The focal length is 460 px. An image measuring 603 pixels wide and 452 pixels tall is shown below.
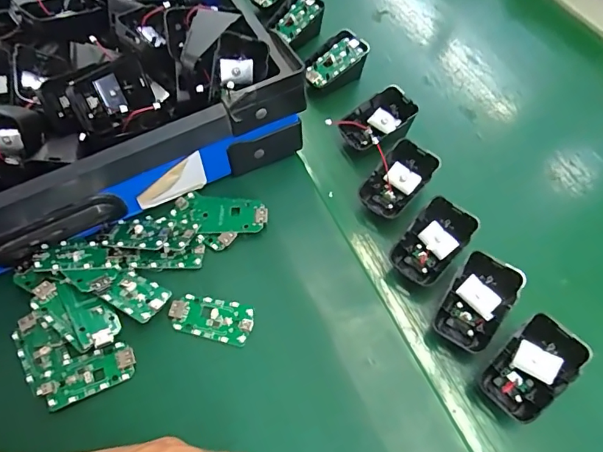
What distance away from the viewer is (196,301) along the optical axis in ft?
1.16

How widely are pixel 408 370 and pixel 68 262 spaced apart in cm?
26.7

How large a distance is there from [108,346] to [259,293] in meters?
0.12

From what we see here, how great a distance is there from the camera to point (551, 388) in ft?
1.02

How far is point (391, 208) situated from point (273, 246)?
0.11 m

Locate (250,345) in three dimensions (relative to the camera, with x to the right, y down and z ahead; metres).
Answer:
(-0.038, 0.089, 0.339)

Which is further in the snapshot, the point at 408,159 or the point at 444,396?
the point at 408,159

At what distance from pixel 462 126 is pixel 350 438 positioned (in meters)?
0.31

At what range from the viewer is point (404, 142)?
0.40m

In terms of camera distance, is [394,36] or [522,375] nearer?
[522,375]

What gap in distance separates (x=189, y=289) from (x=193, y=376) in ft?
0.22

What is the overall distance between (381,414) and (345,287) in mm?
96

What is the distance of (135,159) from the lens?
338mm

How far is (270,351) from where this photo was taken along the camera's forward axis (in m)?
0.34

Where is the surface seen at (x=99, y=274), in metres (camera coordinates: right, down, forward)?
(-0.155, 0.037, 0.350)

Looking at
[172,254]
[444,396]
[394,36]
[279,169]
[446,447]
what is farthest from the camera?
[394,36]

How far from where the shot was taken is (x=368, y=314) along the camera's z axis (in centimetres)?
34.9

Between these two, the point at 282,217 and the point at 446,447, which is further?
the point at 282,217

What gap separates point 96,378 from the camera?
1.073 feet

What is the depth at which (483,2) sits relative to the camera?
0.70 m

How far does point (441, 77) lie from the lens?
50.2 centimetres

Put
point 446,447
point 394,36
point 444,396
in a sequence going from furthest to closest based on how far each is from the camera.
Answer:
point 394,36 → point 444,396 → point 446,447

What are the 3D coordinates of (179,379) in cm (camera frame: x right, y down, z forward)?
(-8.9, 11.2, 33.2)
